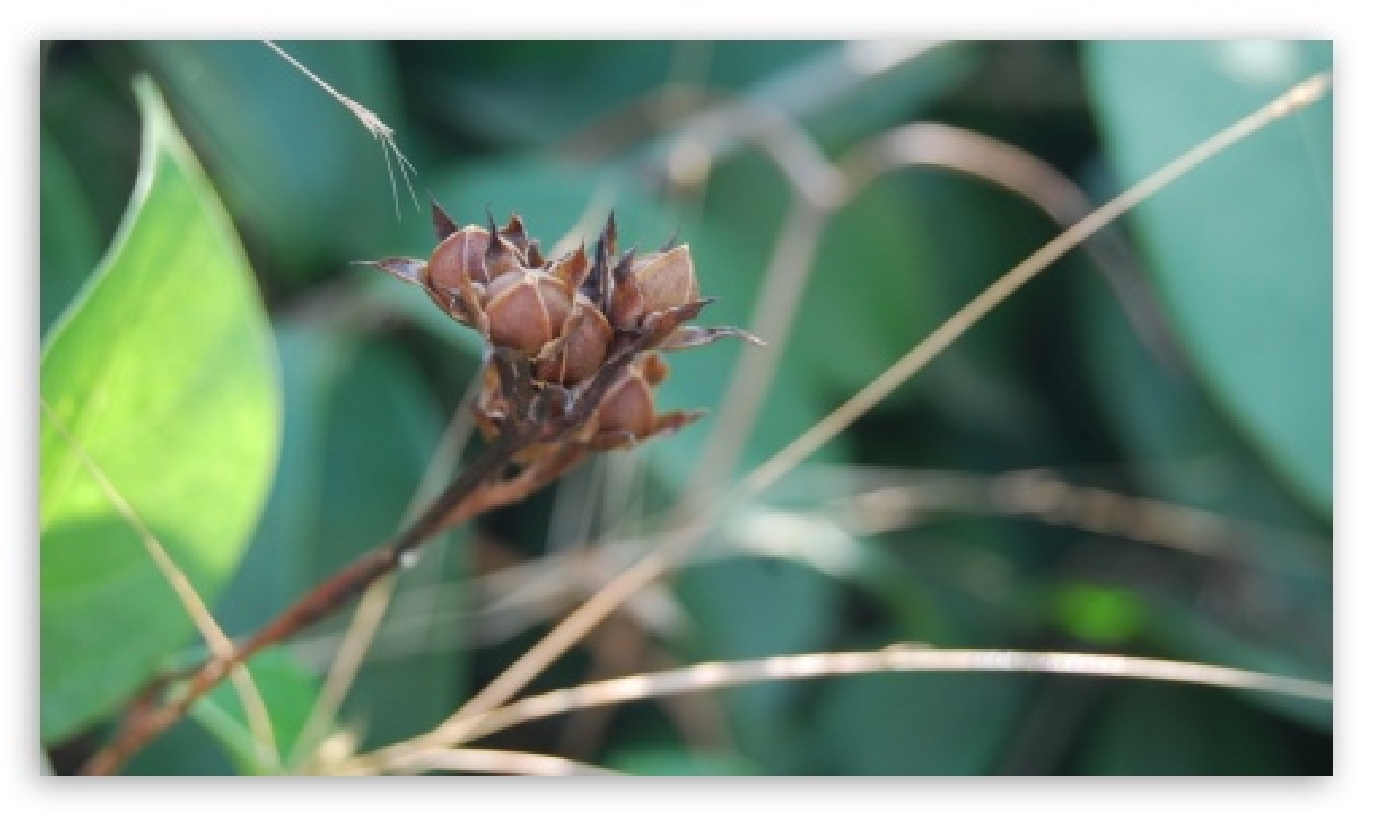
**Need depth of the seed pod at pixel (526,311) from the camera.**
7.2 inches

